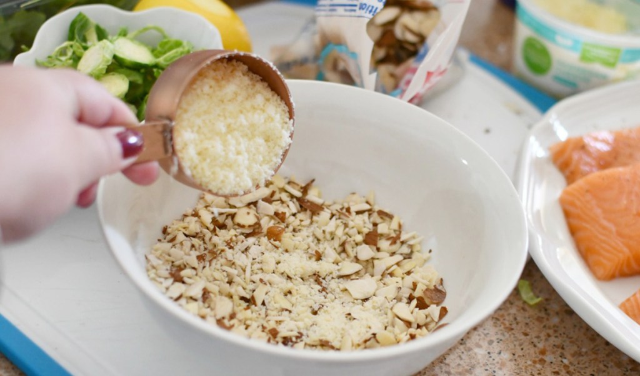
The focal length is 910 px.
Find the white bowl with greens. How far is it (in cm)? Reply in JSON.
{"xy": [119, 45], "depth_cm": 53.2}
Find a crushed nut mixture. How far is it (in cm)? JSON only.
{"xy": [300, 269], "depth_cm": 47.2}
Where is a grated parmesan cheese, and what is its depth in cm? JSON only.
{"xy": [231, 129], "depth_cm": 45.5}
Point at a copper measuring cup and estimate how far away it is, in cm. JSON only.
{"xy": [170, 103], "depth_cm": 42.1}
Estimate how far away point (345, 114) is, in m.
0.514
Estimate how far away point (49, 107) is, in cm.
36.4
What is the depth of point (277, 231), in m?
0.489
